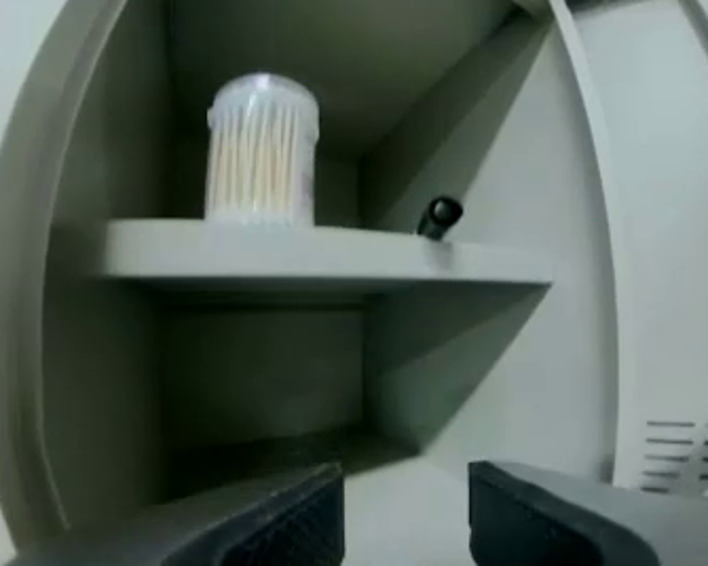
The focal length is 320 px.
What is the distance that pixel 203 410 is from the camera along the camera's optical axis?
1.372ft

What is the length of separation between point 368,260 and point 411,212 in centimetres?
26.1

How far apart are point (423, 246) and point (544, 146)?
0.484ft

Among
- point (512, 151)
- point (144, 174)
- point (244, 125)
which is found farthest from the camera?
point (144, 174)

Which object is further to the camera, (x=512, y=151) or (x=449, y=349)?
(x=449, y=349)

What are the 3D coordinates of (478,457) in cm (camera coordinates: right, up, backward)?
(11.3, -16.4, -25.6)

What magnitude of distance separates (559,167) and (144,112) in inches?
13.53

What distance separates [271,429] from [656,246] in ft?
1.633

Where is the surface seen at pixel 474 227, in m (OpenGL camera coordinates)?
(0.110, 0.054, -0.281)

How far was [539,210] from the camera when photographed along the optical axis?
21.2cm

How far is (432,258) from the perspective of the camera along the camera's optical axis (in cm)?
15.9

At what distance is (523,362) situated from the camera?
0.219 meters

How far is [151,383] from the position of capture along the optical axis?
0.320 metres

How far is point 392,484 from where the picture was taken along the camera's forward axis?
288 mm

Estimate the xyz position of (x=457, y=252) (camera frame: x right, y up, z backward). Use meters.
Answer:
(0.055, 0.017, -0.166)

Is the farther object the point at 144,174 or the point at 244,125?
the point at 144,174

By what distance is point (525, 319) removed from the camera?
0.221 meters

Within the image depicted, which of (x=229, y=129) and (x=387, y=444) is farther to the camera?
(x=387, y=444)

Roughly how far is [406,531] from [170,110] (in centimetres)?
49.9

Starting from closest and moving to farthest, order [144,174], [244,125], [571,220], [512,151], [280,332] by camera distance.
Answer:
[244,125] → [571,220] → [512,151] → [144,174] → [280,332]

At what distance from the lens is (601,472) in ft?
0.481

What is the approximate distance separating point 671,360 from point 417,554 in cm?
21.6

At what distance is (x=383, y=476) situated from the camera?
0.310m
